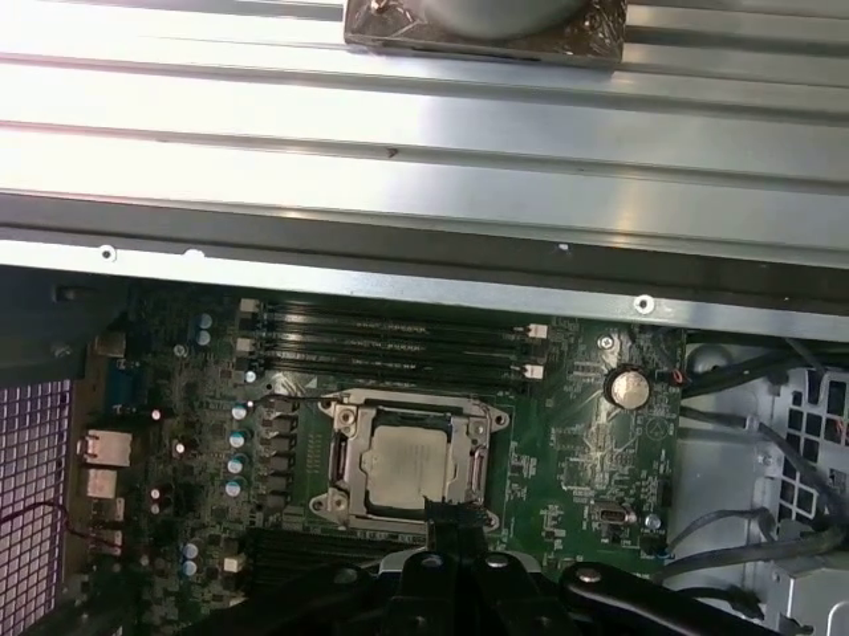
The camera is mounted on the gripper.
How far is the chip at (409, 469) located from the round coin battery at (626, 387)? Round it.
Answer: I'd say 0.12m.
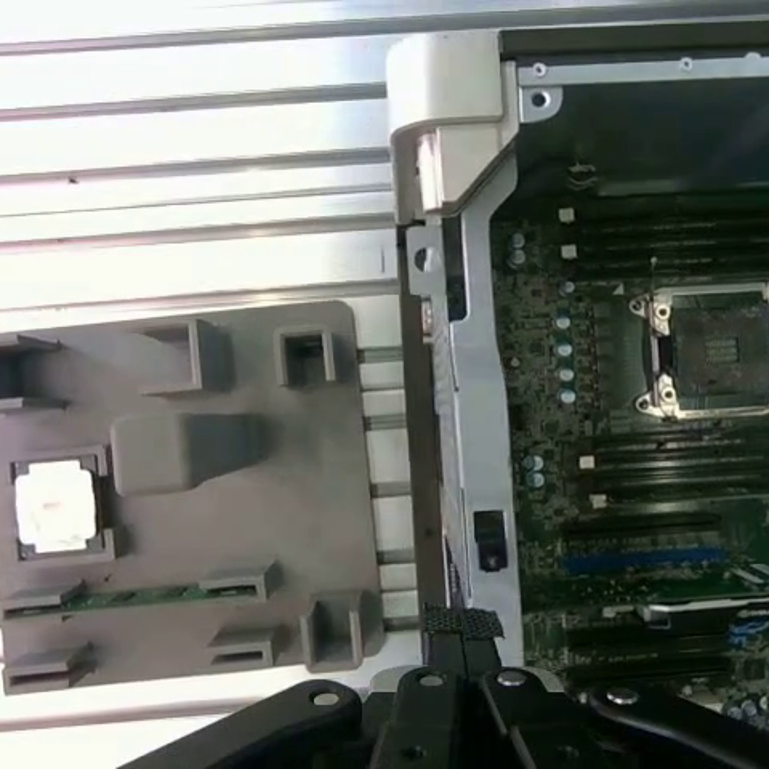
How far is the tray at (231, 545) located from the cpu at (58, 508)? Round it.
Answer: I'd say 0.10m.
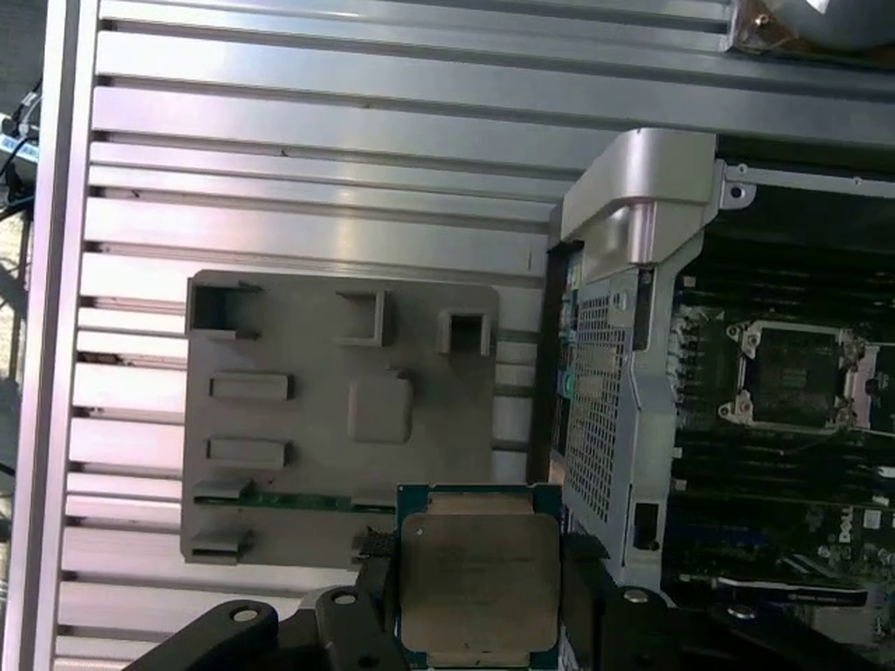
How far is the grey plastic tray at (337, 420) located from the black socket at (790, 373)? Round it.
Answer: I'd say 0.32m.
